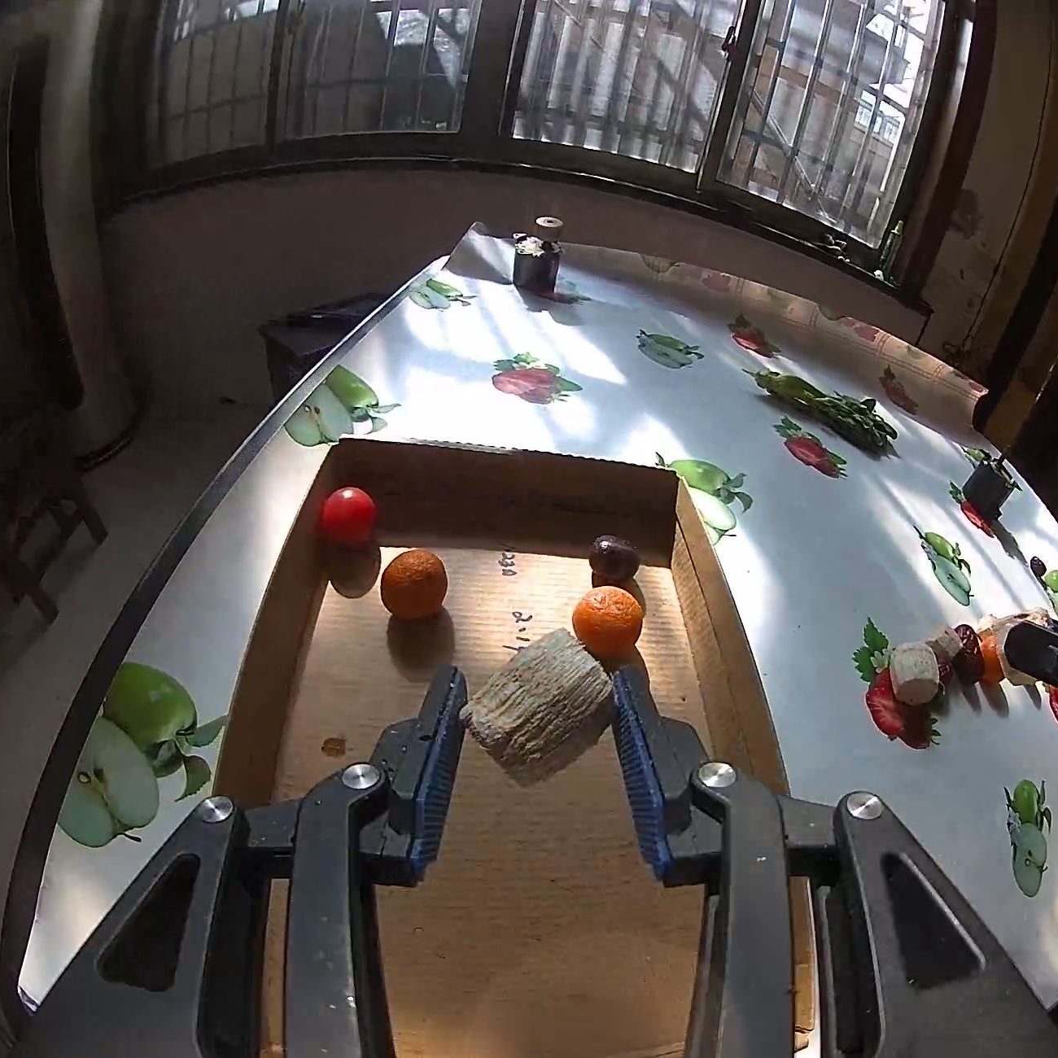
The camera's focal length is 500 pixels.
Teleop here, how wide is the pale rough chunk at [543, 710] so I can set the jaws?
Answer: around 3.2 cm
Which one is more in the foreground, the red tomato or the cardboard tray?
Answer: the cardboard tray
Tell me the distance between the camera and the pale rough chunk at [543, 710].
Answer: around 10.7 cm
